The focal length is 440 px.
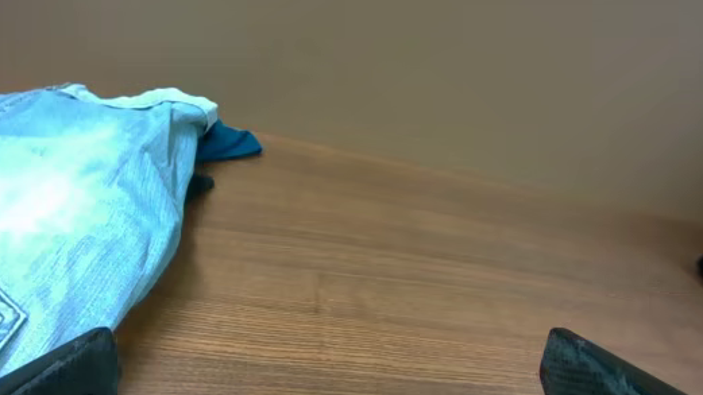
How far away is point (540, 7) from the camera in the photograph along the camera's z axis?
563mm

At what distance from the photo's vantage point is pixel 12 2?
1.560 feet

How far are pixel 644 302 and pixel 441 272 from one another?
258 millimetres

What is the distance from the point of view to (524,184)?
70.9 cm

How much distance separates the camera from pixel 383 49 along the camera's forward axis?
0.564 metres

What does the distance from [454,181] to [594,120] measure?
0.230m

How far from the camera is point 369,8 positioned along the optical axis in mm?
535

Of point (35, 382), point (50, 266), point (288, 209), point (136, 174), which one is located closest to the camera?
point (35, 382)

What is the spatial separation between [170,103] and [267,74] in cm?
16.8

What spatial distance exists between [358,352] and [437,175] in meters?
0.380

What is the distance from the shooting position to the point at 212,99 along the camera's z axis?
0.567m

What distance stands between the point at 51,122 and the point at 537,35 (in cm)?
56.8

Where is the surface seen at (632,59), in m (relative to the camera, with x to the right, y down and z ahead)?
(0.391, -0.192, 0.620)

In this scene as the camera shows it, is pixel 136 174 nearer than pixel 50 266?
No

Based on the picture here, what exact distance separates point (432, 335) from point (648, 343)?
24.5 centimetres

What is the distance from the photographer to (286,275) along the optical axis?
0.369m

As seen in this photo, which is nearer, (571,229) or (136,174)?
(136,174)

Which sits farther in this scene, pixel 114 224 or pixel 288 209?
pixel 288 209

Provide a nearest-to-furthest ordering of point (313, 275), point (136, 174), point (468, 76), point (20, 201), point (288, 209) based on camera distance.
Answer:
point (20, 201) → point (136, 174) → point (313, 275) → point (288, 209) → point (468, 76)

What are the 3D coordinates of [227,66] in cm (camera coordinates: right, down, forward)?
(-15.8, -16.6, 54.8)

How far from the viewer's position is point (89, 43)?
20.10 inches

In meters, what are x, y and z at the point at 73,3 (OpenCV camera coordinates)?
(-0.319, -0.223, 0.485)

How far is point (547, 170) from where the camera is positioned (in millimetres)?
701
